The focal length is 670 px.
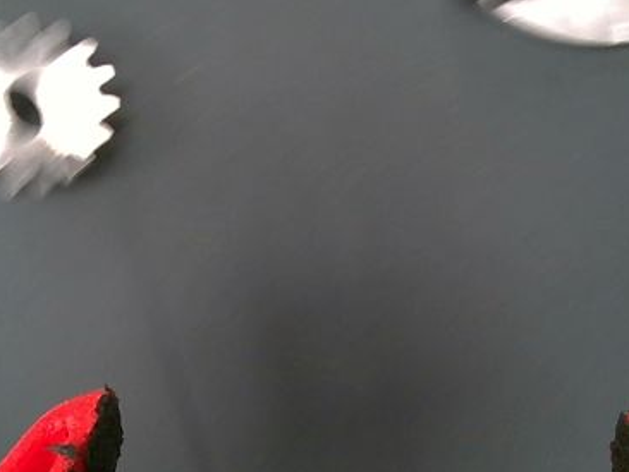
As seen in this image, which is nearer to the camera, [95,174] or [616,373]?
[95,174]

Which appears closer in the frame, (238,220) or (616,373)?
(238,220)

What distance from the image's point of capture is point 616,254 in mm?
267

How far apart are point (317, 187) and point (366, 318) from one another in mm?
54

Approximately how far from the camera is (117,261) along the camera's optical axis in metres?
0.248

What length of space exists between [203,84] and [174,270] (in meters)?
0.069

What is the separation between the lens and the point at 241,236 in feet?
0.825

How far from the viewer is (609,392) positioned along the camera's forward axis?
27.4 cm

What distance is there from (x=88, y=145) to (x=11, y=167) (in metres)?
0.029

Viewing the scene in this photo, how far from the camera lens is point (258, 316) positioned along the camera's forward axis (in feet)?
0.840

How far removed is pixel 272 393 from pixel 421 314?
66mm

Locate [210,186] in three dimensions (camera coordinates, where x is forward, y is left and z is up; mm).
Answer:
(248, 38, 18)

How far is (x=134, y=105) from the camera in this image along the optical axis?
0.242 m

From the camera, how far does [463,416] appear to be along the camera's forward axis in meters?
0.270

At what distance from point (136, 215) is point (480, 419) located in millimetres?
158

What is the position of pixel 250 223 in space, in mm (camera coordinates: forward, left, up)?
(251, 24, 4)

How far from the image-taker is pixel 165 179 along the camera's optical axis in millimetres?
246

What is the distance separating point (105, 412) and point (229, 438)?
0.591 feet

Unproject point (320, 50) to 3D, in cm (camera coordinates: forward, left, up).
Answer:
(24.7, -0.2, 6.7)

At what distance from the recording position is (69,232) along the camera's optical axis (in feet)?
0.804
